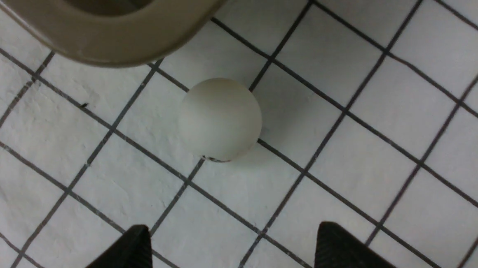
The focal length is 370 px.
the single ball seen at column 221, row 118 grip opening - 40 millimeters
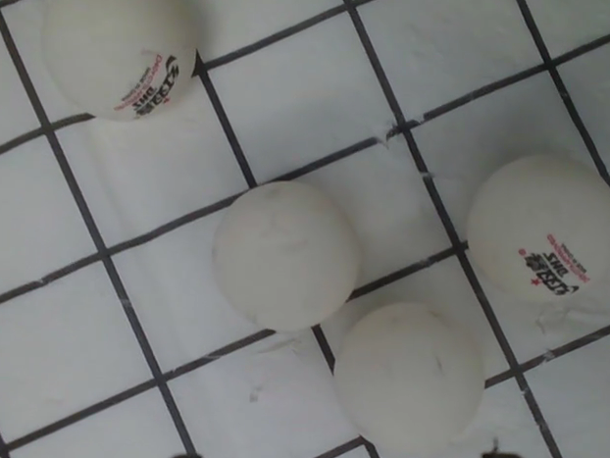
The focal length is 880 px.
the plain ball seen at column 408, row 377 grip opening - 37 millimeters
